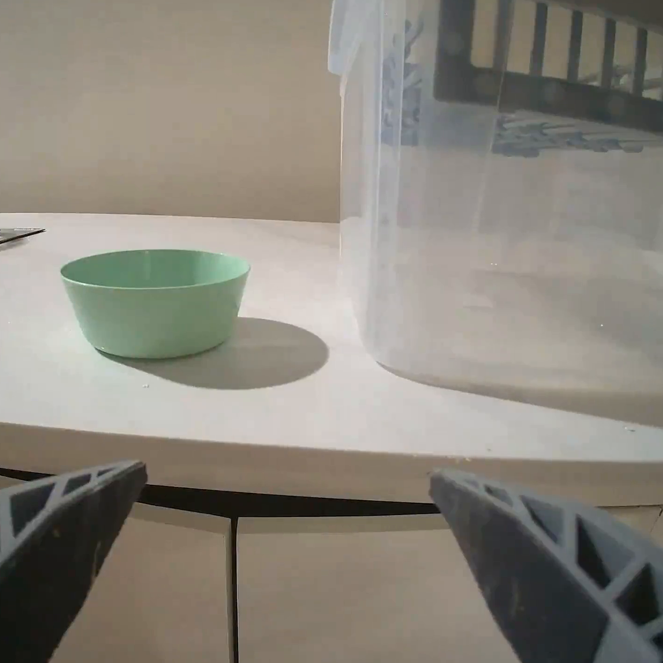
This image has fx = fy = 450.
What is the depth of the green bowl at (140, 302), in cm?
26.0
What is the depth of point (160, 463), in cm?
19.4
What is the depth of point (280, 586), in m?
0.198
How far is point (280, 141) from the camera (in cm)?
109.5
